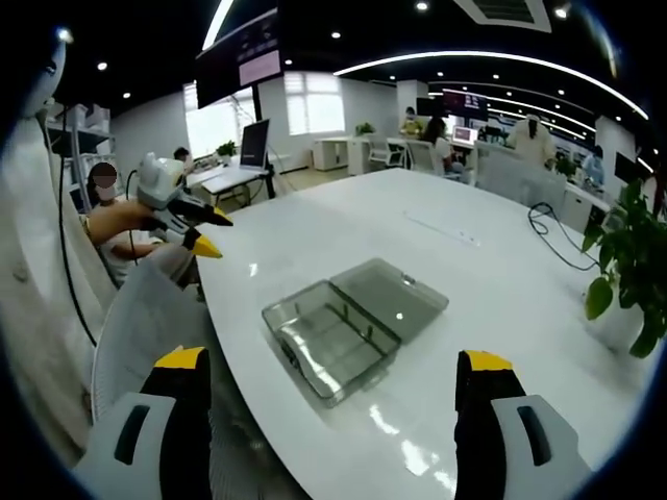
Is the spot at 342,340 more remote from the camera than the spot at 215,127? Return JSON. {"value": false}
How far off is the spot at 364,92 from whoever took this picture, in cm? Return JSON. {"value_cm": 477.9}
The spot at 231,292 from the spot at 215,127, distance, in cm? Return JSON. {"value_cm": 479.6}
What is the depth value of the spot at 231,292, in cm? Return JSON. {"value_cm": 40.4}
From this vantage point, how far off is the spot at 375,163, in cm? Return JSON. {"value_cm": 365.5}
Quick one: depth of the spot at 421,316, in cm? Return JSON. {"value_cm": 28.9}
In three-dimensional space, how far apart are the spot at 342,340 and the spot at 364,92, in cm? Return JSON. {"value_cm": 643.8}
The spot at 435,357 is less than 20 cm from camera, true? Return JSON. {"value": false}
